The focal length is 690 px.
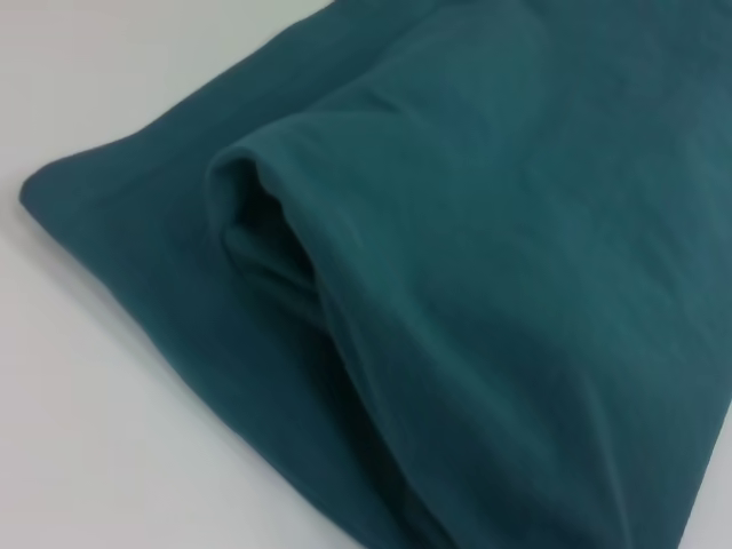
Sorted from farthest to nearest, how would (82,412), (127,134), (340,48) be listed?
(340,48) > (127,134) > (82,412)

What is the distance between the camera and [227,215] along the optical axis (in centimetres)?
24.3

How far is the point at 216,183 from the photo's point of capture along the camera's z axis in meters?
0.237

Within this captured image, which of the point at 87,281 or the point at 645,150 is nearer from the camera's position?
the point at 87,281

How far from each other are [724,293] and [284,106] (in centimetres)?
20.2

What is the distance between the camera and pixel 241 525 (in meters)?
0.204

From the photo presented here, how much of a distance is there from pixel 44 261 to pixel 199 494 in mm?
95

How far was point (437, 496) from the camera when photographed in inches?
8.58

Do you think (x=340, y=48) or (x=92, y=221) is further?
(x=340, y=48)

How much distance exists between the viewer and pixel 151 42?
1.009 feet

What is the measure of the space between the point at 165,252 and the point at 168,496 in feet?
0.280

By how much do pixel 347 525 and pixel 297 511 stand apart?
0.016m

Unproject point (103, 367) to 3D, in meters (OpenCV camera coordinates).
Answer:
(-0.080, 0.028, 0.220)

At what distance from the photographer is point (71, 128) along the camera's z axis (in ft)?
0.884

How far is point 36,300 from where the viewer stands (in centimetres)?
22.7

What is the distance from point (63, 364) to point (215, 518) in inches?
2.65

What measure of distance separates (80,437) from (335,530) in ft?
0.263

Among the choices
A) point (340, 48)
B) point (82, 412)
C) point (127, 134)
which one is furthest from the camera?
point (340, 48)

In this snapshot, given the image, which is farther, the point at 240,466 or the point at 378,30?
the point at 378,30

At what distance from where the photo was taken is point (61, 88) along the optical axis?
0.915 feet

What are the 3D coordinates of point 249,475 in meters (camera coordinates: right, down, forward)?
(-0.033, 0.060, 0.213)

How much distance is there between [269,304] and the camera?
24.4 cm

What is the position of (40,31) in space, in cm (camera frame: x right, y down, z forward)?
(-13.3, -10.4, 29.4)
